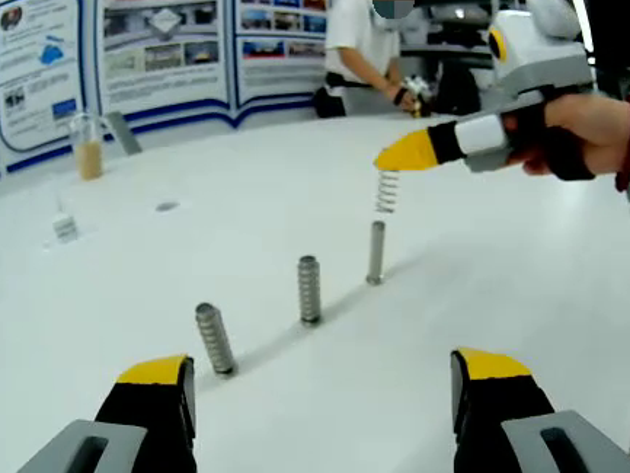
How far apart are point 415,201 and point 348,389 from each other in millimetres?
328

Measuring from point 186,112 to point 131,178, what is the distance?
158.8cm

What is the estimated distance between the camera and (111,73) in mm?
1470

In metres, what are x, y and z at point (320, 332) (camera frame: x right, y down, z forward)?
(0.004, 0.073, 0.226)

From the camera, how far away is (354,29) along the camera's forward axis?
3.917 feet

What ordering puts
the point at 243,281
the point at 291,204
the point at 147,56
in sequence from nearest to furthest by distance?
1. the point at 243,281
2. the point at 291,204
3. the point at 147,56

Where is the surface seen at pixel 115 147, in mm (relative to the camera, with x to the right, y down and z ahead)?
(-1359, -576, 1719)

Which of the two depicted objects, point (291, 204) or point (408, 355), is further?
point (291, 204)

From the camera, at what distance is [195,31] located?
169.0 centimetres

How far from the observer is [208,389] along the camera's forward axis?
0.583 feet

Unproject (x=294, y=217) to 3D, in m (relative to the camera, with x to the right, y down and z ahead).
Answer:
(-0.027, -0.025, 0.406)

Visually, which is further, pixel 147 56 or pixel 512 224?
pixel 147 56

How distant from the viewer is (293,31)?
2.134 meters

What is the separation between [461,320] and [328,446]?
0.474 ft

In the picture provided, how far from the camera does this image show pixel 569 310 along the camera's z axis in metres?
0.207

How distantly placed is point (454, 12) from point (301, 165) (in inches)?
146.64

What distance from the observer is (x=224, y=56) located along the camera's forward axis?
191.4 cm

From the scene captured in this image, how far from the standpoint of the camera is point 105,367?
0.590 ft

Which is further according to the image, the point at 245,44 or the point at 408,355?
the point at 245,44

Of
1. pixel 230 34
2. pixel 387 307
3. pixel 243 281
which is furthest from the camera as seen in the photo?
pixel 230 34

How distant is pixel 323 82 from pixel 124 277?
8.798 ft

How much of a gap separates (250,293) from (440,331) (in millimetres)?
163

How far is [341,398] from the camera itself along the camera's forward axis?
173 millimetres
